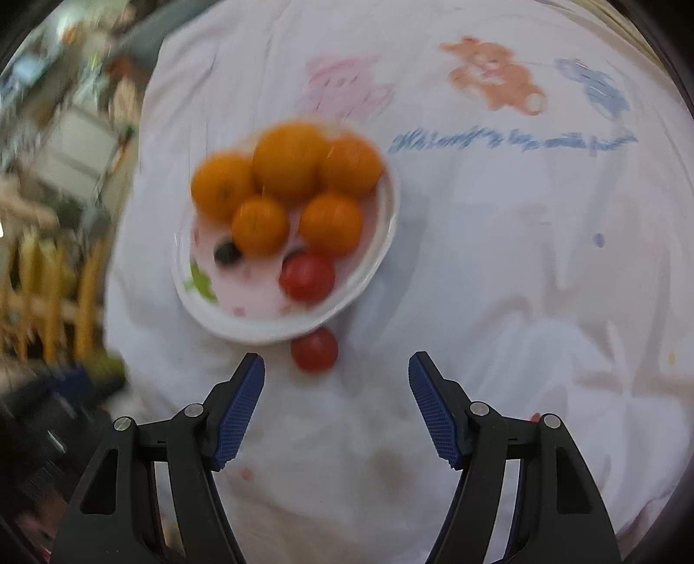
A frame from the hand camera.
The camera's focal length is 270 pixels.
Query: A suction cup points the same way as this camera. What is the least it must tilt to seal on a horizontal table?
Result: 21 deg
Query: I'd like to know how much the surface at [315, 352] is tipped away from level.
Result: 13 deg
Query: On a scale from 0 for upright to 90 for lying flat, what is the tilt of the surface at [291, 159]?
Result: 57 deg
